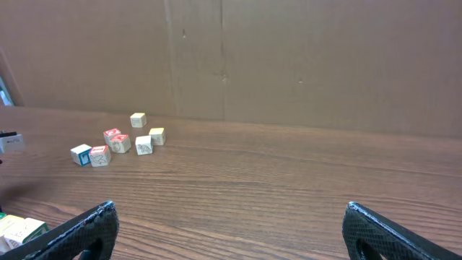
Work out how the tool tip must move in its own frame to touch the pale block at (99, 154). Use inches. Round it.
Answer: 10 inches left, 6 inches down, 13 inches forward.
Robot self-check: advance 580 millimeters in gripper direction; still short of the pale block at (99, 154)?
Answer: No.
